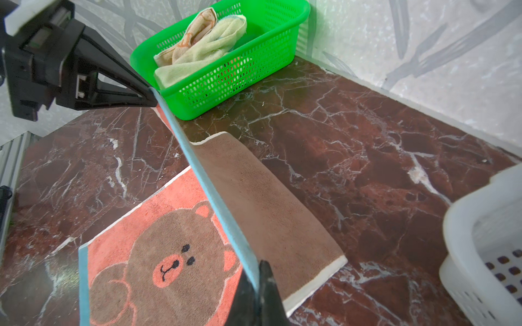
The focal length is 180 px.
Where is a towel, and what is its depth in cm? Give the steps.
Location: (213, 46)
Opposite edges: (159, 86), (246, 18)
Span in the image = √((246 − 159)² + (86 − 18)²) = 110 px
Real span ≈ 27.2 cm
Depth = focal length × real span / span in the image = 180 × 27.2 / 110 = 44.5 cm
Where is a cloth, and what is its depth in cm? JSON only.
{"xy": [202, 25], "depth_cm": 45.1}
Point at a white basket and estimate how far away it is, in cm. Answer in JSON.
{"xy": [466, 279], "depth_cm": 11.1}
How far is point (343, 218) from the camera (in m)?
0.239
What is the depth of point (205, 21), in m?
0.451
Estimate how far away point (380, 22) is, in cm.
30.9
